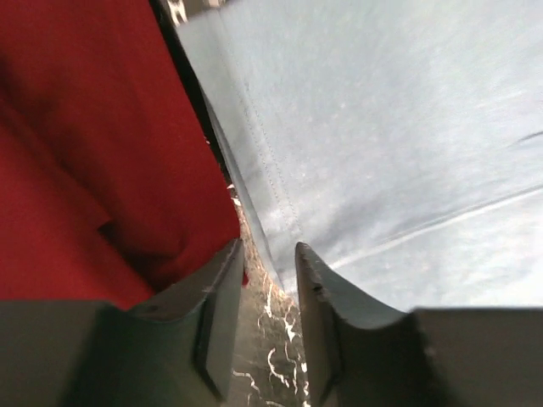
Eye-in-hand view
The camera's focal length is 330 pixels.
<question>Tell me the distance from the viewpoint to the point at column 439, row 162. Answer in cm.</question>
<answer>20.0 cm</answer>
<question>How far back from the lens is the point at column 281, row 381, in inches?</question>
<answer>10.4 in</answer>
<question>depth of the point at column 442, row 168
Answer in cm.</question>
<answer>20.2 cm</answer>
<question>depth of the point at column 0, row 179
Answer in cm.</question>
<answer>11.8 cm</answer>
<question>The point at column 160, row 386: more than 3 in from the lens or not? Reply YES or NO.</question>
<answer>NO</answer>
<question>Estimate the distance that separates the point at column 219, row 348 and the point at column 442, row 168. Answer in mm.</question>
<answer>178 mm</answer>
